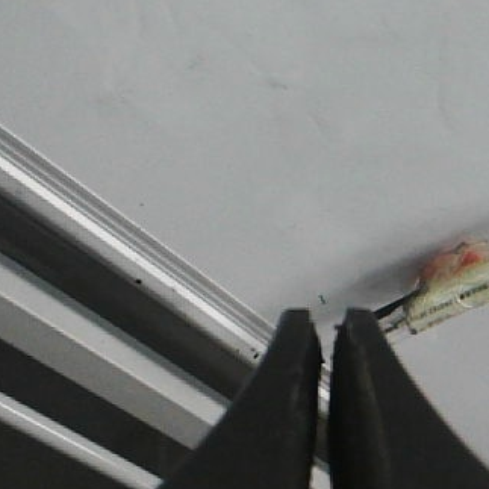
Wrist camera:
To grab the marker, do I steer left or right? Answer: Right
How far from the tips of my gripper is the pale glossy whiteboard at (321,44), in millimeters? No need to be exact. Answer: About 146 mm
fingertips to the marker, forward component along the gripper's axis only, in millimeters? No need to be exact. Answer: About 151 mm
